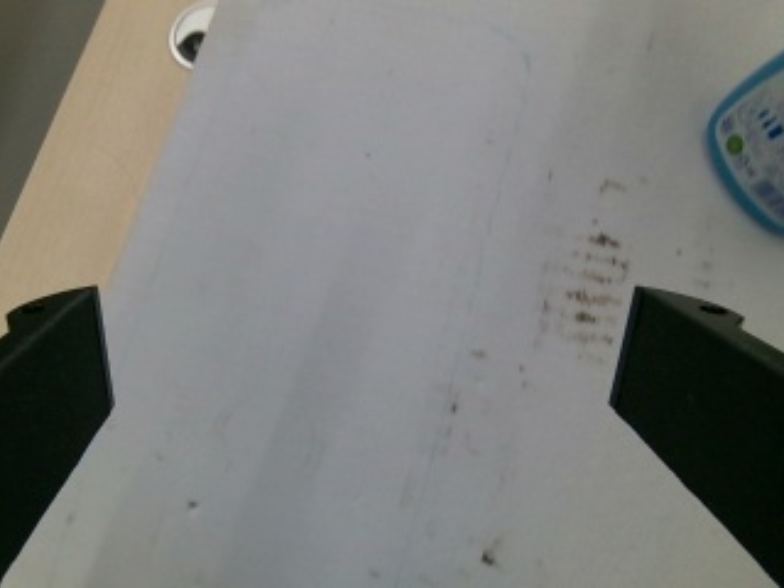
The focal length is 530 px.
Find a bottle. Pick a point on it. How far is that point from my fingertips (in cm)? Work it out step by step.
Where the fingertips would meet: at (359, 328), depth ≈ 11.4 cm
Bottle: at (770, 128), depth ≈ 26.1 cm
Forward = object depth − fingertip depth = 26.1 − 11.4 = 14.7 cm
Right of the fingertips ≈ 21.6 cm
Down from the fingertips ≈ -8.9 cm
Total distance = √(forward² + right² + down²) = √(14.7² + 21.6² + (-8.9)²) = 27.6 cm
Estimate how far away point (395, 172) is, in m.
0.313
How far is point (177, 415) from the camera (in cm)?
29.4
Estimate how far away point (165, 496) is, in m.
0.286
